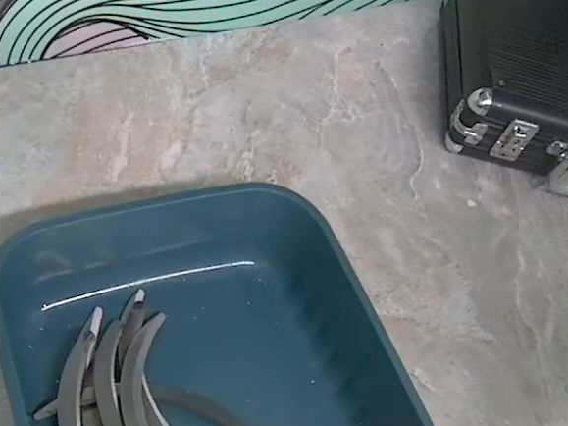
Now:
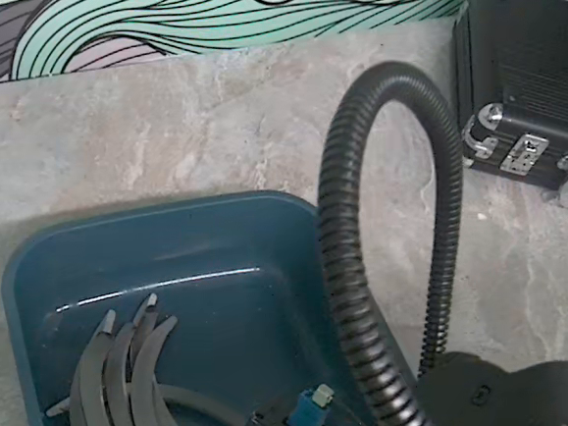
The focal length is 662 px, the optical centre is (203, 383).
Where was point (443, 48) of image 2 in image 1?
[431, 30]
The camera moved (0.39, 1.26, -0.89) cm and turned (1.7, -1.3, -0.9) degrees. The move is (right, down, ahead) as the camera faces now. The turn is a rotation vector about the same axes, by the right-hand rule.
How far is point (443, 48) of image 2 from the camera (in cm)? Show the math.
Same point in image 1: (431, 30)
Lens distortion: small, but non-square pixels can throw off triangulation
Estimated depth ≈ 71.4 cm
